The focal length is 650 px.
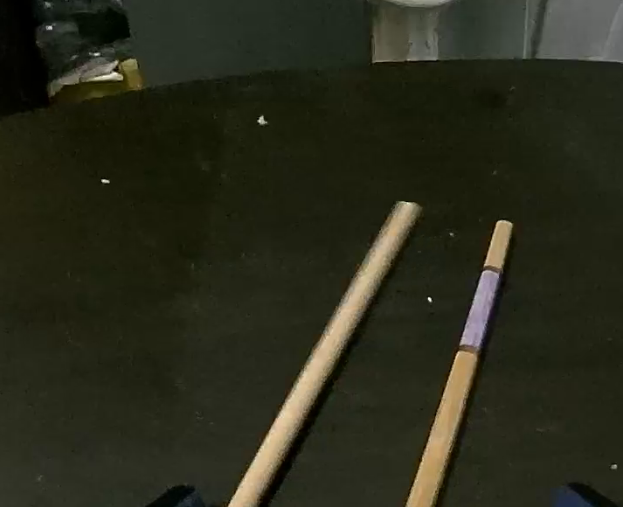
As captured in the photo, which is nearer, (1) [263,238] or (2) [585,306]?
(2) [585,306]

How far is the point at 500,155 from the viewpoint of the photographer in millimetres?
286

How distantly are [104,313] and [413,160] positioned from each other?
0.148 m

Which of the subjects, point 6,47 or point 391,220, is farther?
point 6,47

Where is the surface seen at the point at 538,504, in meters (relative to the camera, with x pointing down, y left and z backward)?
(0.065, -0.059, -0.152)

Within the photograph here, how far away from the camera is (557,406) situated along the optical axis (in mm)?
176

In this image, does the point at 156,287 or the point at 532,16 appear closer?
the point at 156,287

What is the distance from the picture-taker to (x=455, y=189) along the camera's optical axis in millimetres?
266

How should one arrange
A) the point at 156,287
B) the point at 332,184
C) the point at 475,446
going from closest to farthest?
the point at 475,446, the point at 156,287, the point at 332,184

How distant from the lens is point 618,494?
5.93 inches

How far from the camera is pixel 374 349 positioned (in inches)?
7.92

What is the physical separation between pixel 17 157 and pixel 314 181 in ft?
0.589

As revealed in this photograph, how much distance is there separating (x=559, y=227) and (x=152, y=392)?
163mm

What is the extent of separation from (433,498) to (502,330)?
2.65 inches

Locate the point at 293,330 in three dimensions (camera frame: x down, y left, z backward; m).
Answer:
(0.025, 0.006, -0.211)

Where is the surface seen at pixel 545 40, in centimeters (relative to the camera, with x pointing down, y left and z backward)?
(-20.2, -20.9, -55.3)

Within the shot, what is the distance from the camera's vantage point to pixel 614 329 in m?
0.197

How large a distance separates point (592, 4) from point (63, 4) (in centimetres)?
132.3

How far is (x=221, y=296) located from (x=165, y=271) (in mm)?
29

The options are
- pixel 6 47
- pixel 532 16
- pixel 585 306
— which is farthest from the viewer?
pixel 6 47

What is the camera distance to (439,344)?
7.87 inches

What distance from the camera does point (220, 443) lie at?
0.587 feet

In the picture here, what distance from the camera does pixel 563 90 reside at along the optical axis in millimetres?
340
